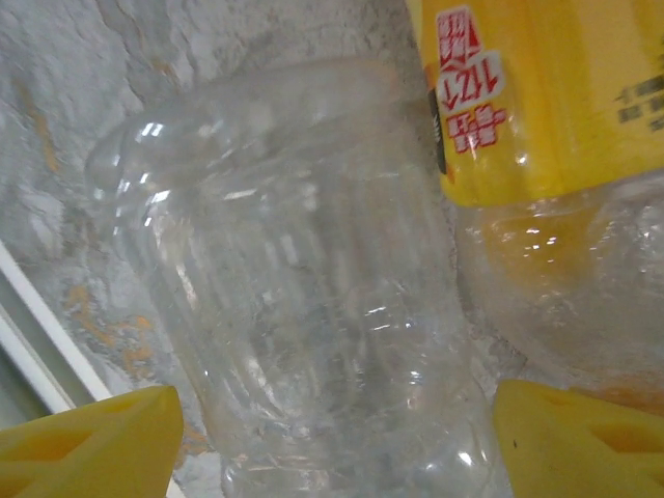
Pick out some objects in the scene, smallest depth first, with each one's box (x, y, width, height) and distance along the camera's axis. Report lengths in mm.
yellow labeled plastic bottle: [408, 0, 256, 390]; 67 mm
clear plastic bottle: [86, 60, 408, 438]; 125 mm

